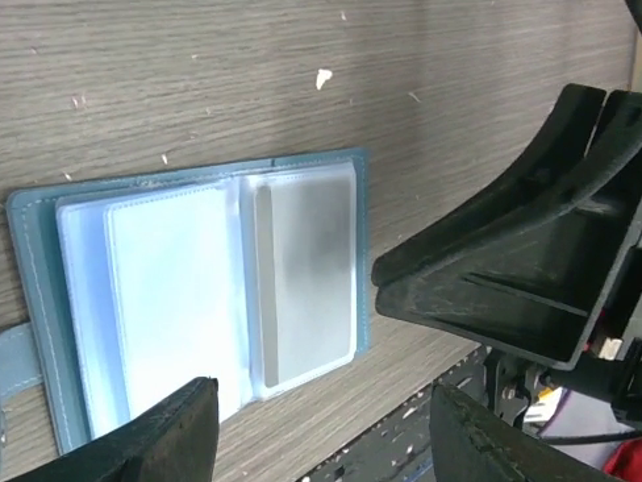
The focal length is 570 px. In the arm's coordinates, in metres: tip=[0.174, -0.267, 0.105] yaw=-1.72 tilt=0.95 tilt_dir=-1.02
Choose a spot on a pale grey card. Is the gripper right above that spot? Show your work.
Pale grey card: pixel (304, 283)
Going straight down, the gripper lands at: (158, 321)
Error right in the picture ≈ 0.071 m
Error up in the picture ≈ 0.000 m
Picture right, in the arm's axes = (cos(yaw), sin(yaw)) = (cos(-1.72), sin(-1.72)) = (-0.149, -0.989)
Picture up, in the arm's axes = (-sin(yaw), cos(yaw)) = (0.989, -0.149)
Move = error right × picture right + error up × picture up = 0.071 × (-0.149, -0.989) + 0.000 × (0.989, -0.149) = (-0.011, -0.070) m
New position = tip + move = (0.174, -0.267) + (-0.011, -0.070) = (0.163, -0.337) m
Distance to move = √((-0.011)² + (-0.070)²) = 0.071 m
Lined up (within 0.02 m)? 0.071 ≥ 0.02, so no
